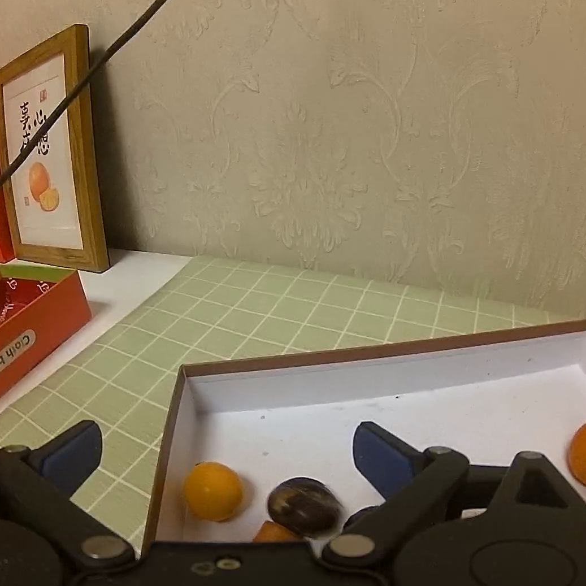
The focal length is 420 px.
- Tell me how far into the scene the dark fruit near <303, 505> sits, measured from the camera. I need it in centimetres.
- Around 19.3 centimetres.
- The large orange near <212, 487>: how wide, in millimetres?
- Around 32 millimetres.
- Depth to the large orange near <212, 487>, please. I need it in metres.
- Around 0.215 metres.
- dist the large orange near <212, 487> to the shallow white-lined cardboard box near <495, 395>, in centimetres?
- Around 21.3 centimetres.
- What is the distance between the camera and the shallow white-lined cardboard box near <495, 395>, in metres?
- Around 0.263 metres.
